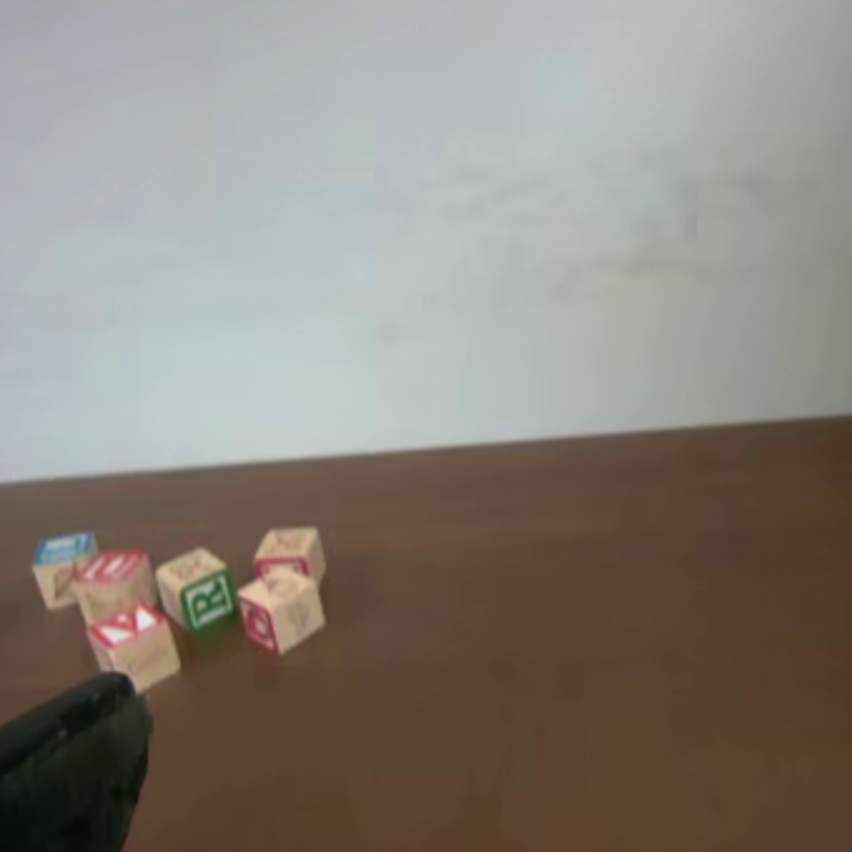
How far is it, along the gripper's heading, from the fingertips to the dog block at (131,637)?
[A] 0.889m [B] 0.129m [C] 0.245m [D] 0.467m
[C] 0.245m
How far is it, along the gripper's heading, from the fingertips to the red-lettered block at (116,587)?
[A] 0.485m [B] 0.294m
[B] 0.294m
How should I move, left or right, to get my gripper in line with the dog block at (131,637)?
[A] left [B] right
[A] left
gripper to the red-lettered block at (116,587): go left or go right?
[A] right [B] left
[B] left
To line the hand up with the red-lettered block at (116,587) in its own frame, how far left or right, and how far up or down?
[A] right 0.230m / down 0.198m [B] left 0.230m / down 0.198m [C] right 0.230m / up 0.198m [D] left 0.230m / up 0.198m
[B] left 0.230m / down 0.198m
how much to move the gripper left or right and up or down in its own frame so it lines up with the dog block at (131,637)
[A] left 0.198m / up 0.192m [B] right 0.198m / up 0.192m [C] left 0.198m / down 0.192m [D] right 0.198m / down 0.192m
[C] left 0.198m / down 0.192m
